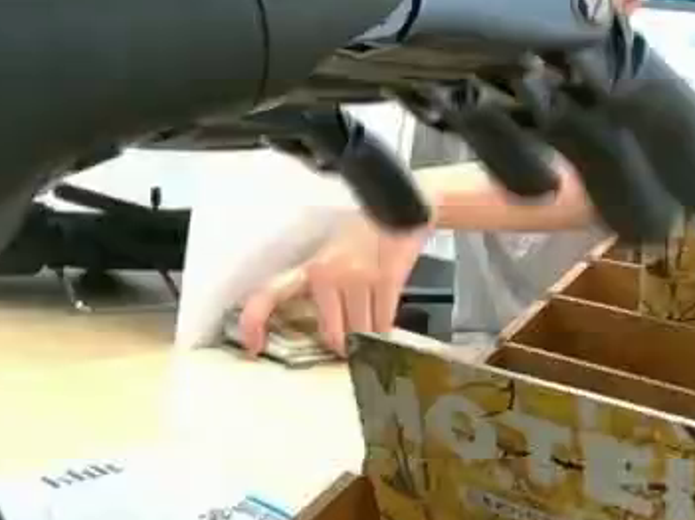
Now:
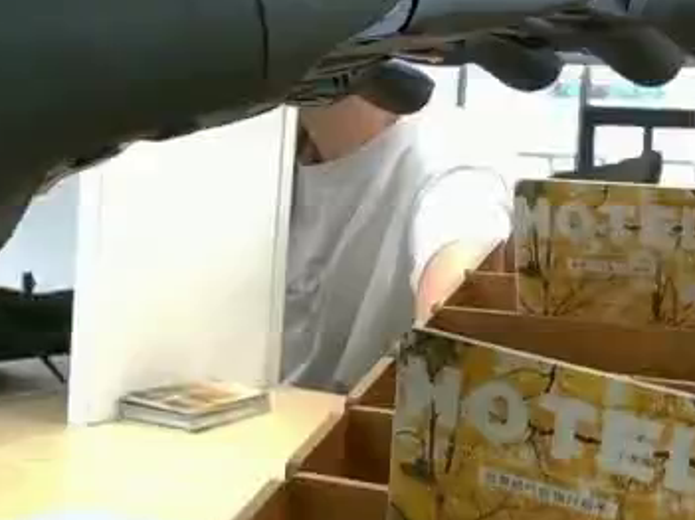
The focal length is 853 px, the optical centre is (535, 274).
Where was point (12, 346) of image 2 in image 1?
[135, 258]
